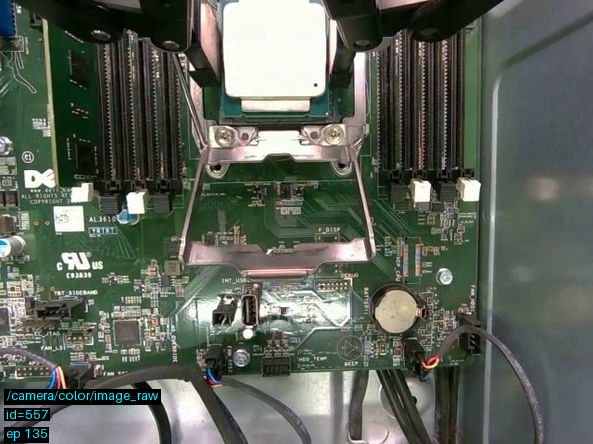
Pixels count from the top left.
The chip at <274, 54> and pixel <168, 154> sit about 62 millimetres from each other.
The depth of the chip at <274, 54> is 148 millimetres.
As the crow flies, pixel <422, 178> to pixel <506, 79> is 52 millimetres.
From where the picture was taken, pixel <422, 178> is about 154 millimetres away.
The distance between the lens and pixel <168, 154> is 158 millimetres.
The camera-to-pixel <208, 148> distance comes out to 159 millimetres.
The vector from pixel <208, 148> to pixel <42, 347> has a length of 119 millimetres.
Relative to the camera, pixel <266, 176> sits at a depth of 163 millimetres.
